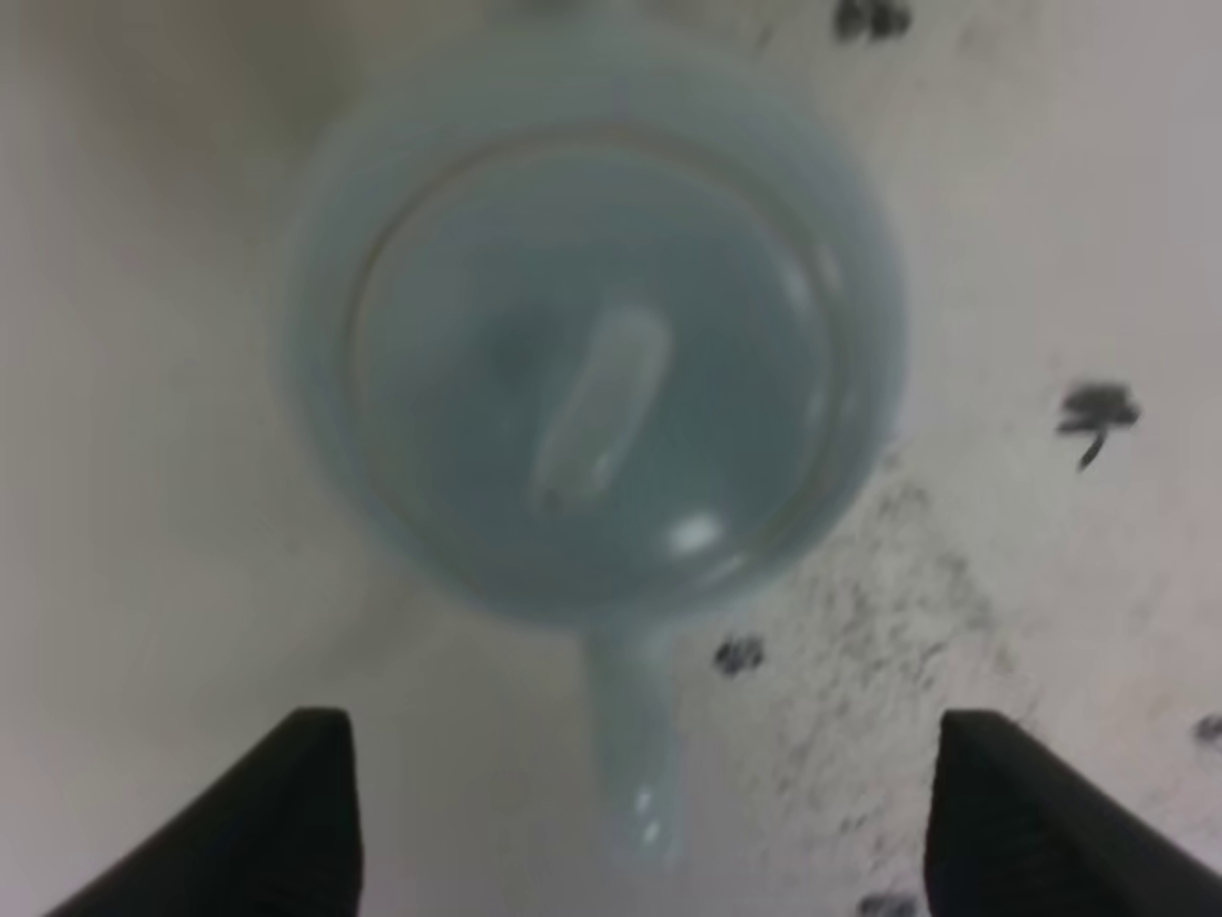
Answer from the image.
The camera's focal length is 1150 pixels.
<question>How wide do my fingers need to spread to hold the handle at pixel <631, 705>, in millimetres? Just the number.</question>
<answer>14</answer>
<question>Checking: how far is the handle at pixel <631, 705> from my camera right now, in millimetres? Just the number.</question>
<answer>205</answer>
